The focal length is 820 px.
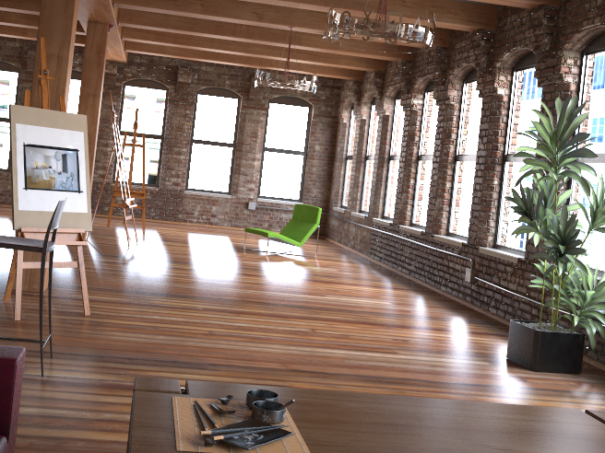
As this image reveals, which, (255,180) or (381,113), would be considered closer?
(381,113)

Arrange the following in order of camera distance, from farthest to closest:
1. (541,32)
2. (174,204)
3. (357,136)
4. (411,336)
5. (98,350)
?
(174,204) → (357,136) → (541,32) → (411,336) → (98,350)

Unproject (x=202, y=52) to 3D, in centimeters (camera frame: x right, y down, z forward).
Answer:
(-178, -310, 1433)

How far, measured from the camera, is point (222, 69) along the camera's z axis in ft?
53.4

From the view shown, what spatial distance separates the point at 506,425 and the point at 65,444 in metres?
1.92

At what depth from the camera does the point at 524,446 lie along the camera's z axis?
2.50 metres

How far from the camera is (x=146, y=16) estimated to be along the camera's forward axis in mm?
11266

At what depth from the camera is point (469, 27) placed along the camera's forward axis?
914 cm

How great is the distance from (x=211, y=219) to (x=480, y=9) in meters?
8.66

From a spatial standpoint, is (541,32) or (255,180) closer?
(541,32)

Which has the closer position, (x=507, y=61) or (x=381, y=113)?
(x=507, y=61)

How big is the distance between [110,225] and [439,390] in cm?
1010

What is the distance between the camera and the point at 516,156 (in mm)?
6263

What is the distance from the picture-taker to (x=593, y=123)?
294 inches

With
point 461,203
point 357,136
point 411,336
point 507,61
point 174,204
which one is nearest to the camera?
point 411,336

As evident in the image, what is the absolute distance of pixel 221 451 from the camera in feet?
6.95

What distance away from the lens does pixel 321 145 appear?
16804mm

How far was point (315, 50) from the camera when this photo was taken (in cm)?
1195

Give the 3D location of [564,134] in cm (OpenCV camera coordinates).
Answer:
(196, -69, 618)

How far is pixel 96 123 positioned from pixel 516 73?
5.70 metres

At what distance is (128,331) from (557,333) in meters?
3.18

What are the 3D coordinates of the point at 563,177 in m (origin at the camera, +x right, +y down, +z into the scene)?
(1.96, -0.38, 6.25)

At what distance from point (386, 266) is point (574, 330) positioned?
607 cm
